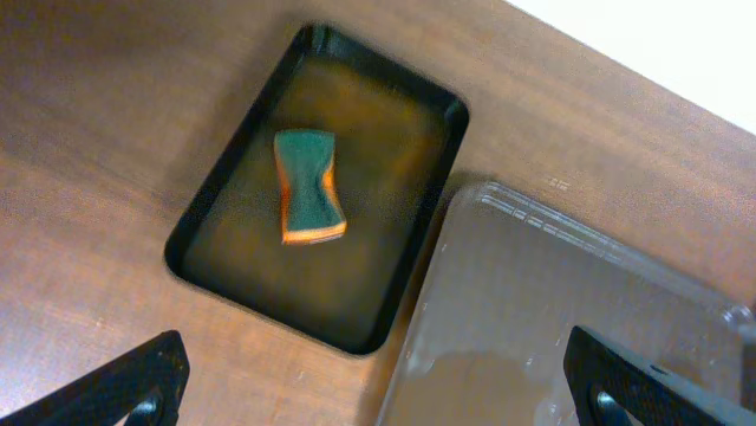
Query: Hey, how wide's the sponge near (313, 223)?
Result: 4.6 cm
Query: Can you estimate how long the sponge near (313, 223) is?
Result: 10.0 cm
